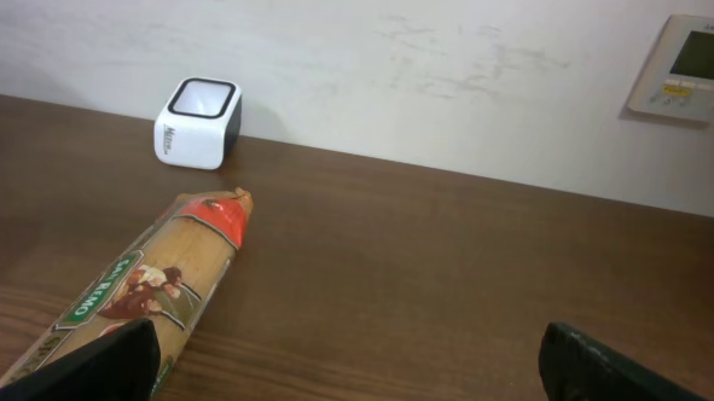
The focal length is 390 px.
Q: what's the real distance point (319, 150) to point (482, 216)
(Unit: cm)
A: I get 26.7 centimetres.
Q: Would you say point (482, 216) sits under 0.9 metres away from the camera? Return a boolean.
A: True
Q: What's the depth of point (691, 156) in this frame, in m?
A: Roughly 0.592 metres.
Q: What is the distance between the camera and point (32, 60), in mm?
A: Its depth is about 606 millimetres.
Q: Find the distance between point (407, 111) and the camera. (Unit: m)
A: 0.595 metres or so.
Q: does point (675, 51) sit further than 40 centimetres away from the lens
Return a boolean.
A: True
